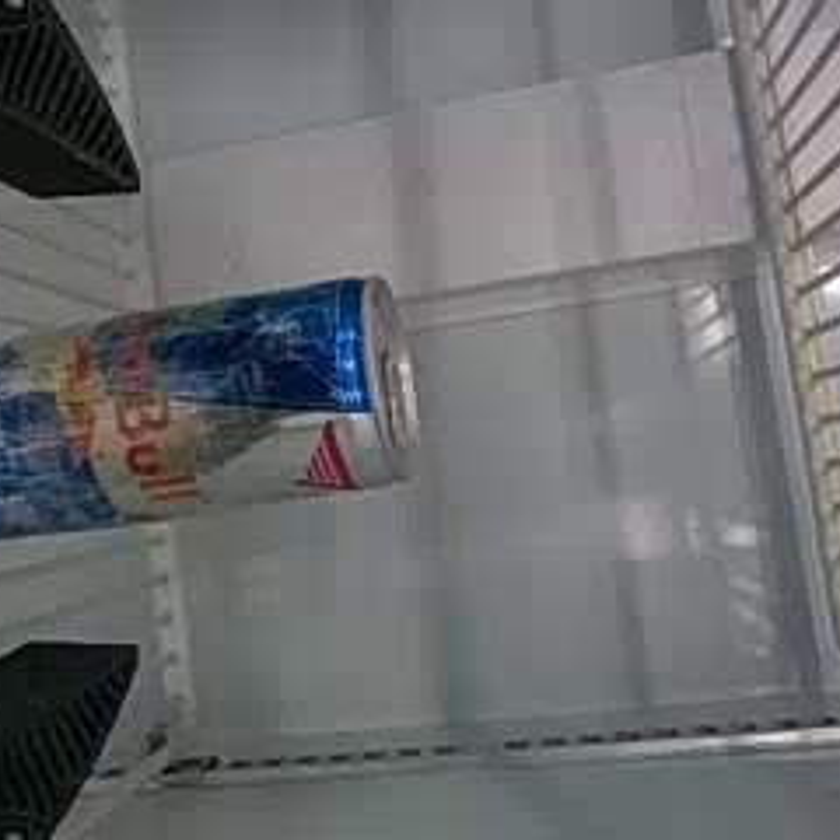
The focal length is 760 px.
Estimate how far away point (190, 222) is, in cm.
35.0
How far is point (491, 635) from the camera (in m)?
0.332
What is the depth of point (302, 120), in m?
0.360
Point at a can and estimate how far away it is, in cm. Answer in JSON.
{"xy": [162, 414], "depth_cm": 17.1}
